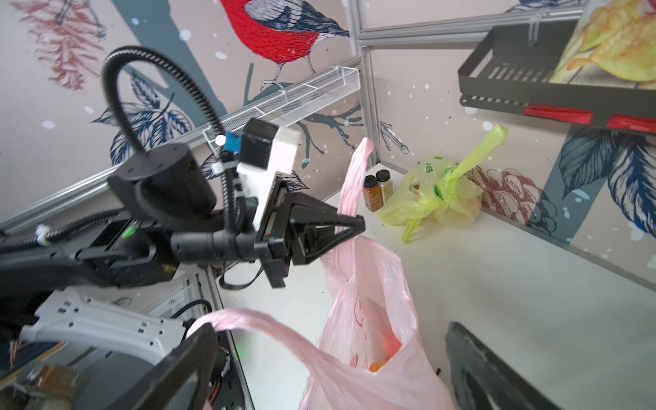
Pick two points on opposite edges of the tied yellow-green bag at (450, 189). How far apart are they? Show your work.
Physical size ≈ 16.1 cm
Edge pixels: (434, 155), (465, 221)
Apparent size = √((465 − 434)² + (221 − 155)²) = 73 px
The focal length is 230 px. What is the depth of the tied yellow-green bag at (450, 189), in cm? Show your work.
Depth = focal length × physical size / apparent size = 230 × 16.1 / 73 = 50.7 cm
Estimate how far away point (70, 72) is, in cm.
43.9
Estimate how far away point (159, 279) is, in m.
0.247
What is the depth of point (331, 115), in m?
0.801
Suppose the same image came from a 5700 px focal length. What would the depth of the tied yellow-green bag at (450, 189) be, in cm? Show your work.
Depth = focal length × physical size / apparent size = 5700 × 16.1 / 73 = 1257.1 cm
